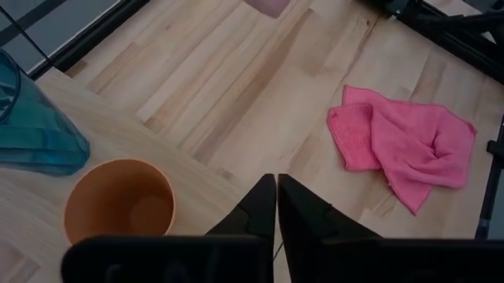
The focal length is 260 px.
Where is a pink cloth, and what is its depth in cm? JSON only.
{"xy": [405, 137], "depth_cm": 45.8}
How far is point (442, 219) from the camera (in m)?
0.442
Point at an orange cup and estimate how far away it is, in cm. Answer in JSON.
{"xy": [121, 200], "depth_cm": 28.7}
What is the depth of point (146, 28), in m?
0.459
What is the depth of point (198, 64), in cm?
45.4
